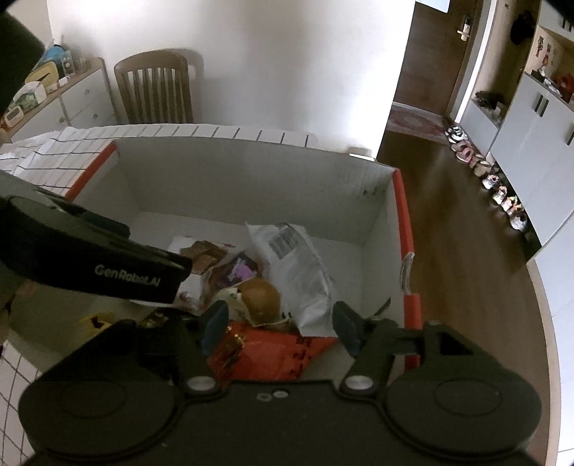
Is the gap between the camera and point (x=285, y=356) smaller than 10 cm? No
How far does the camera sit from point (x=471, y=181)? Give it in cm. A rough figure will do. 162 cm, roughly.
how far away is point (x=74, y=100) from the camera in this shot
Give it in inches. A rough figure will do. 29 in, roughly.
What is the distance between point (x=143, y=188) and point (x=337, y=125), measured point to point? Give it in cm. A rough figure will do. Close to 95 cm.
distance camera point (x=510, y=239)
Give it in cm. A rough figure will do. About 130 cm from the camera.
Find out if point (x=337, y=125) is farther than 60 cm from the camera Yes
